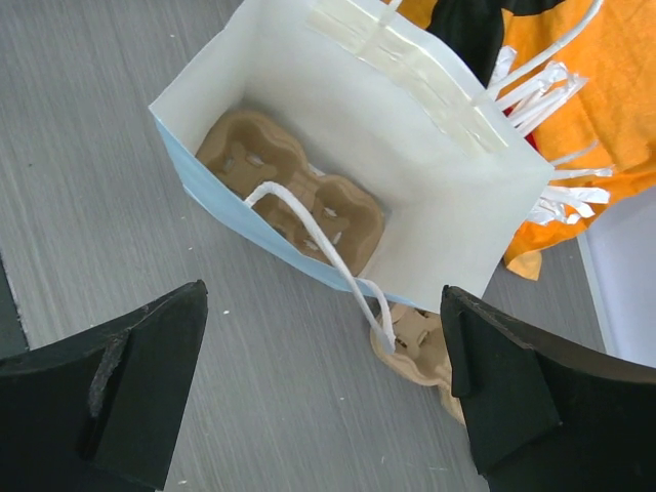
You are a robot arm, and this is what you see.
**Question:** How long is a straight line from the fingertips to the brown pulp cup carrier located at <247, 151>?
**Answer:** That's about 31.9 cm.

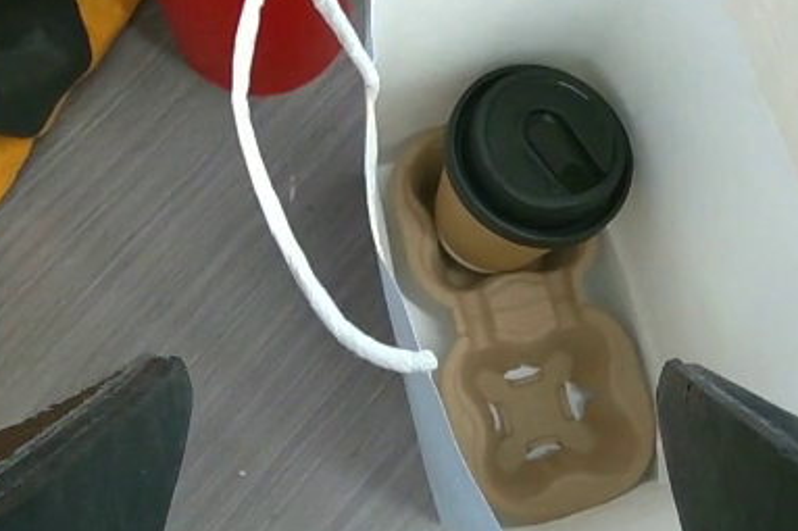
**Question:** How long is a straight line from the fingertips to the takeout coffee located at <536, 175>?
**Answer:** That's about 21.9 cm.

